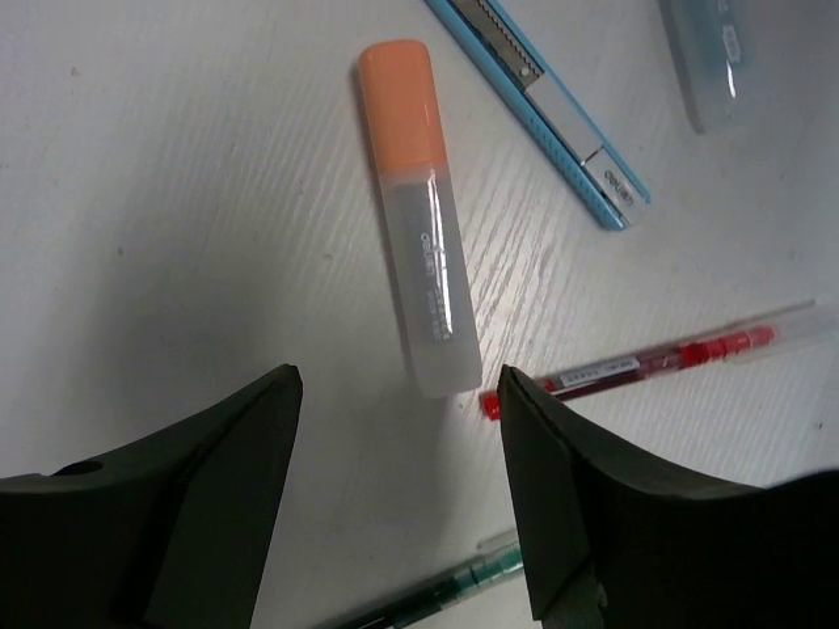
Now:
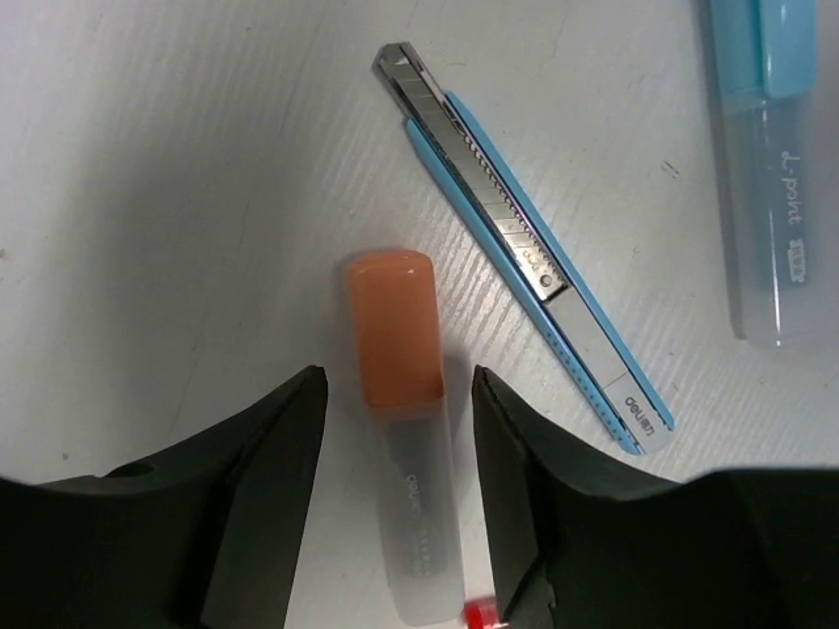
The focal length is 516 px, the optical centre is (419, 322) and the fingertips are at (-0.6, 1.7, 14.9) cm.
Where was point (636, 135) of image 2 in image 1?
out of view
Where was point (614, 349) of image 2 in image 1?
[588, 124]
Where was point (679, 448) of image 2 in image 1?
[660, 236]
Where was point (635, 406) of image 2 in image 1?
[613, 179]
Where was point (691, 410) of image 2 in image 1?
[665, 199]
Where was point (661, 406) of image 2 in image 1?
[637, 181]
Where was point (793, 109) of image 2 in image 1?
out of view
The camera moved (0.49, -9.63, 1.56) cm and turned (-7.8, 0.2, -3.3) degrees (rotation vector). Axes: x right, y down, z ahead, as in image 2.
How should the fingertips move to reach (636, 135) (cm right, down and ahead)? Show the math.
In image 1: out of view, so can't triangulate
Estimated depth ≈ 14.9 cm
Right of the camera = (x - centre x) × depth / focal length = (636 - 419) × 14.9 / 516 = 6.3 cm
Down from the camera = (y - centre y) × depth / focal length = (135 - 322) × 14.9 / 516 = -5.4 cm
Offset = (right, down, depth) - fingertips = (6.3, -5.4, 14.9) - (-0.6, 1.7, 14.9) = (6.9, -7.1, 0.0) cm
Would the fingertips close on that exact spot? no
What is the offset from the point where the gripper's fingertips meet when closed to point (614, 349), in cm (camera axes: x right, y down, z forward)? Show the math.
In image 1: (588, 124)
Lens distortion: small
Without the rotation = (588, 124) rotated by (7.8, -0.2, 3.3) degrees = (611, 50)
Shift in y = 50 - 349 = -299 px
Pixels from centre = 50 - 322 = -272 px
Depth = (focal length × move down - pixels from centre × move ahead) / shift = (516 × (-9.63) - (-272) × 1.56) / (-299) = (-4969.08 - (-424.32)) / (-299) = -4544.76 / (-299) = 15.2 cm
Right of the camera = (x - centre x) × depth / focal length = (614 - 419) × 15.2 / 516 = 5.7 cm
Down from the camera = (y - centre y) × depth / focal length = (349 - 322) × 15.2 / 516 = 0.8 cm
Offset = (right, down, depth) - fingertips = (5.7, 0.8, 15.2) - (-0.6, 1.7, 14.9) = (6.3, -0.9, 0.3) cm
Would the fingertips close on that exact spot? no
